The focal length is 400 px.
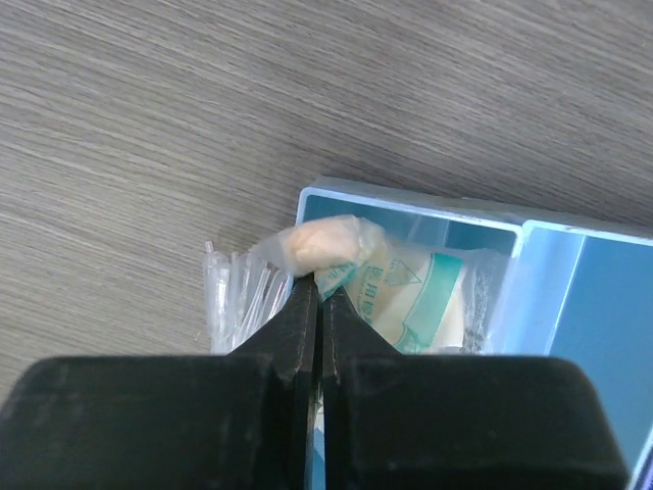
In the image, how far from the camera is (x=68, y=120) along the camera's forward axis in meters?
0.19

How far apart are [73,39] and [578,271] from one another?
0.883 feet

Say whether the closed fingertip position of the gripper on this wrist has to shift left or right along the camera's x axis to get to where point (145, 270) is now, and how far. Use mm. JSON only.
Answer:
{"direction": "left", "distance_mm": 93}

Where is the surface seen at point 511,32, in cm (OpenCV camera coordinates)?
(8.5, -9.8, 18.2)

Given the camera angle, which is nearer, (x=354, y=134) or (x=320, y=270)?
(x=320, y=270)

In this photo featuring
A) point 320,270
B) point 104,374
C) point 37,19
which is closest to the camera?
point 104,374

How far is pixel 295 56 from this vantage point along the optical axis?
184mm

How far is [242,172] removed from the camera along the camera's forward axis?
196 millimetres

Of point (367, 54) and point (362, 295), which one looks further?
point (367, 54)

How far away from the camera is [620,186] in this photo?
0.20 metres

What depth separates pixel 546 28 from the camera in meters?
0.18

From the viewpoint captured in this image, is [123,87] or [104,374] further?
[123,87]

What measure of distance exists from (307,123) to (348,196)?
73 millimetres

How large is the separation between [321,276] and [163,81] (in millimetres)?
126

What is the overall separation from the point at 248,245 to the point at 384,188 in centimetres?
7.4

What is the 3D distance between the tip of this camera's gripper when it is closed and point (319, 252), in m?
0.02

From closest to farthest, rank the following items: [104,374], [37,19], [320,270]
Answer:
[104,374] < [320,270] < [37,19]

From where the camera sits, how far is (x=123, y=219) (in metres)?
0.20

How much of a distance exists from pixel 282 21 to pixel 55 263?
0.546ft

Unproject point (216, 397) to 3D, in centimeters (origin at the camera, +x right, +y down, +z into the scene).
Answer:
(-0.9, 1.2, 3.2)

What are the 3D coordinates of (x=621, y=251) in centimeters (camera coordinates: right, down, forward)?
(14.0, 0.3, 18.9)

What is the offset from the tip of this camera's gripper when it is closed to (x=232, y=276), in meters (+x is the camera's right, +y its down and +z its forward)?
(-0.046, -0.002, 0.055)

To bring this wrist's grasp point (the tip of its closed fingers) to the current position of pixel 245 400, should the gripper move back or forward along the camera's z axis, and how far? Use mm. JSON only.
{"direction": "back", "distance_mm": 115}

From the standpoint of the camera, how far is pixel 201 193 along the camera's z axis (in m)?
0.20

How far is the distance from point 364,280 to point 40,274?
0.581 feet

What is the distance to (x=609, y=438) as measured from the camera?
31 millimetres

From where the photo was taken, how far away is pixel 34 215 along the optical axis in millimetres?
200
